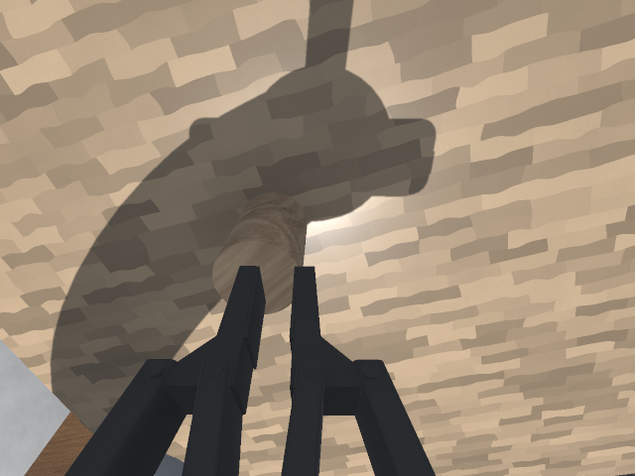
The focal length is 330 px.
From the hand's current position, the point at [534, 173] is to the right.
The lateral offset of the cylinder from the gripper fingertips is 0.6 centimeters left.
Distance from the fingertips to the point at [12, 12]: 15.9 centimeters.
The distance from the camera to the cylinder is 12.6 centimeters.
The side-to-side move that centers the gripper on the point at [319, 47] is 1.4 centimeters right.
For the fingertips to be even with the point at [319, 47], the arm must advance 8.5 centimeters.
